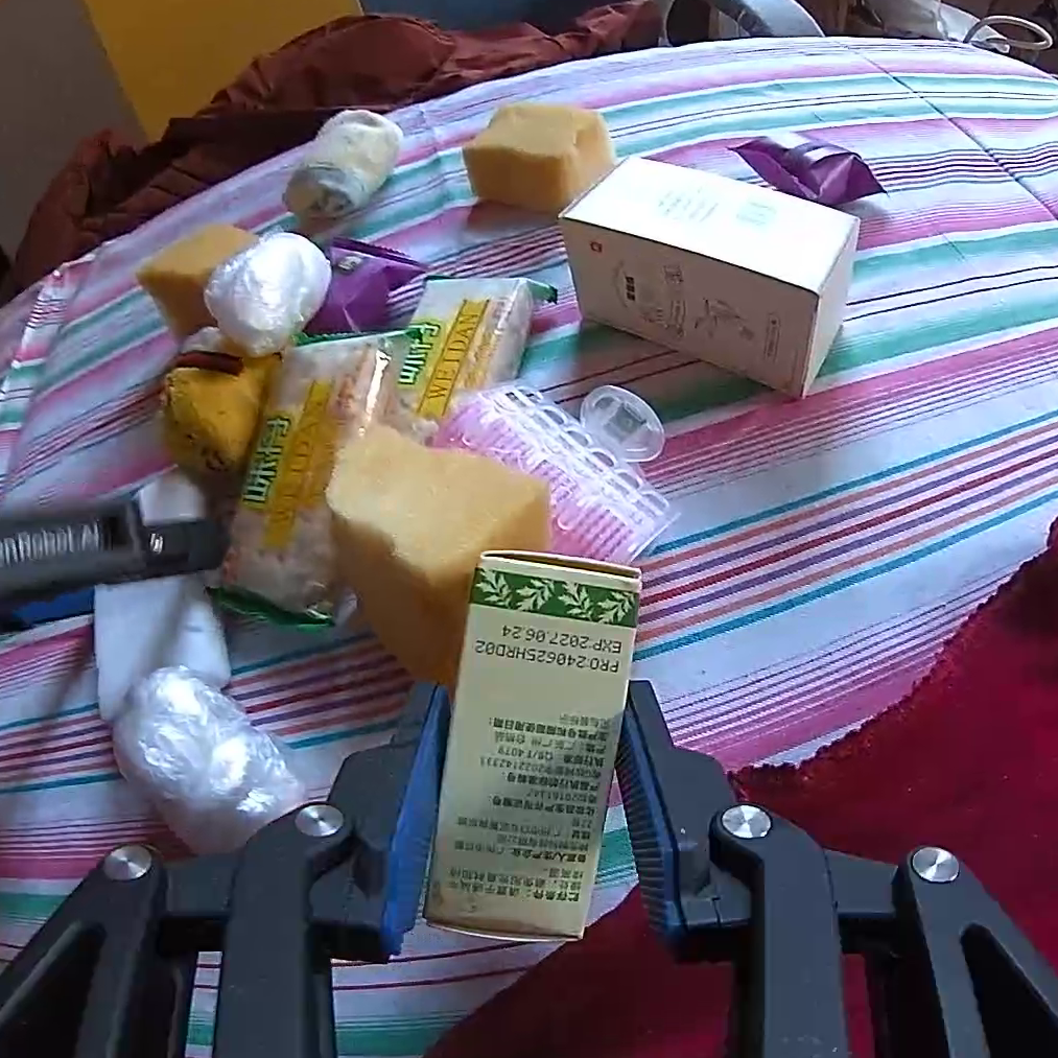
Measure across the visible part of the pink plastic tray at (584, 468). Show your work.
Real size ~ 7.0 cm
Opposite edges: (454, 401), (647, 548)
Apparent size = sqrt((647 - 454)**2 + (548 - 401)**2) = 243 px
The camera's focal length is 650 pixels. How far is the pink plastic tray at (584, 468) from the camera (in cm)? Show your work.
Distance = focal length * real size / apparent size = 650 * 7.0 / 243 = 18.7 cm
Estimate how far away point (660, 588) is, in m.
0.193
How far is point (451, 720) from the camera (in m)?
0.111
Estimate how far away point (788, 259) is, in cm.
18.2
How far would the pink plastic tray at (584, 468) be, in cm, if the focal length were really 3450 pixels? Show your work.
Distance = focal length * real size / apparent size = 3450 * 7.0 / 243 = 99.4 cm
